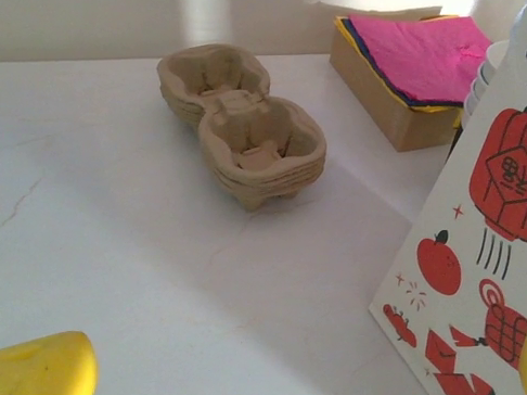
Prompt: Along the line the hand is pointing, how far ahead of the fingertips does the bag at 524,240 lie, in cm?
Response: About 9.8 cm

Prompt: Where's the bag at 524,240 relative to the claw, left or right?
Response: Right

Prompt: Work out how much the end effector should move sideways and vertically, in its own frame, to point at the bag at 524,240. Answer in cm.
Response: Right by 10.1 cm / down by 3.2 cm

